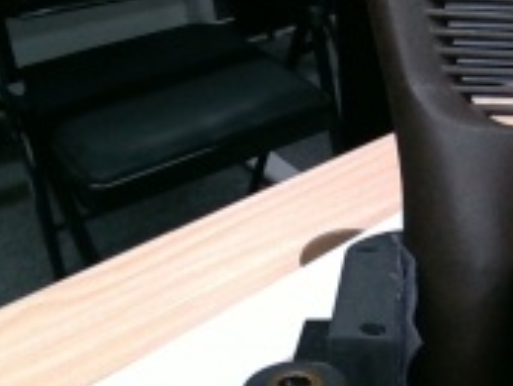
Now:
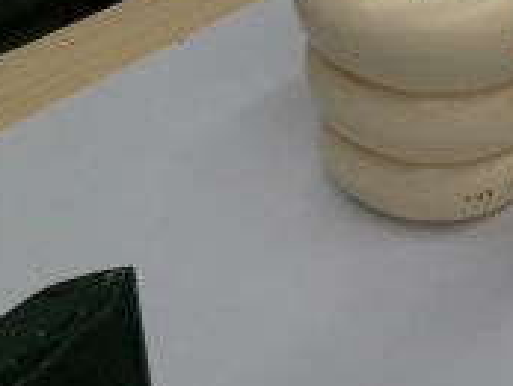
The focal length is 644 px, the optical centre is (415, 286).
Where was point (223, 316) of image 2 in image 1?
out of view
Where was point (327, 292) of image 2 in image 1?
out of view
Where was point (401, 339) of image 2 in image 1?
out of view
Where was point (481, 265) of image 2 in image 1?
out of view
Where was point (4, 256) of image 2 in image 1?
out of view
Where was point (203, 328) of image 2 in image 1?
out of view
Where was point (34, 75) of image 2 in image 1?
out of view
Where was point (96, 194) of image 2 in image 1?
out of view
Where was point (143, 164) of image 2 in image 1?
out of view
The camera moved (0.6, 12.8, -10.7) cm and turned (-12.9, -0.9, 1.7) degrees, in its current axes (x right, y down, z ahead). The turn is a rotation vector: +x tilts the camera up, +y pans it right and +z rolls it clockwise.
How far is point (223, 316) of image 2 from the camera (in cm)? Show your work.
In image 1: out of view, so can't triangulate
Depth: about 24.2 cm
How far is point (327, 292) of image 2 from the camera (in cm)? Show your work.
In image 1: out of view, so can't triangulate
Depth: about 24.8 cm
